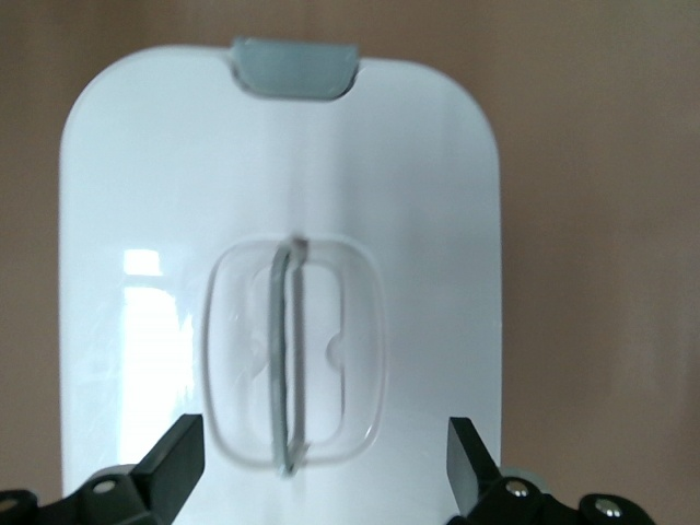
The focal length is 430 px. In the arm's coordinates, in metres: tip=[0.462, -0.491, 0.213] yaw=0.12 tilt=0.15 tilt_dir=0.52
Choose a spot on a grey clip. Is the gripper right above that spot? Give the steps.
Grey clip: at (273, 68)
Going straight down, the gripper lands at: (318, 383)
Offset right in the picture ≈ -0.019 m
Offset up in the picture ≈ 0.159 m
Picture right, in the arm's axes = (cos(yaw), sin(yaw)) = (cos(0.12), sin(0.12)) = (0.993, 0.120)
Picture up, in the arm's axes = (-sin(yaw), cos(yaw)) = (-0.120, 0.993)
Move = offset right × picture right + offset up × picture up = -0.019 × (0.993, 0.120) + 0.159 × (-0.120, 0.993) = (-0.038, 0.156) m
Goal = tip + move = (0.462, -0.491) + (-0.038, 0.156) = (0.424, -0.335) m
Length of the move = √((-0.038)² + 0.156²) = 0.161 m
Lined up (within 0.02 m)? 0.161 ≥ 0.02, so no
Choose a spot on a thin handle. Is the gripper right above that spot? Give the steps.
Thin handle: at (290, 251)
Going straight down, the gripper lands at: (318, 383)
Offset right in the picture ≈ -0.013 m
Offset up in the picture ≈ 0.069 m
Picture right, in the arm's axes = (cos(yaw), sin(yaw)) = (cos(0.12), sin(0.12)) = (0.993, 0.120)
Picture up, in the arm's axes = (-sin(yaw), cos(yaw)) = (-0.120, 0.993)
Move = offset right × picture right + offset up × picture up = -0.013 × (0.993, 0.120) + 0.069 × (-0.120, 0.993) = (-0.021, 0.067) m
Goal = tip + move = (0.462, -0.491) + (-0.021, 0.067) = (0.441, -0.424) m
Length of the move = √((-0.021)² + 0.067²) = 0.070 m
Lined up (within 0.02 m)? 0.070 ≥ 0.02, so no
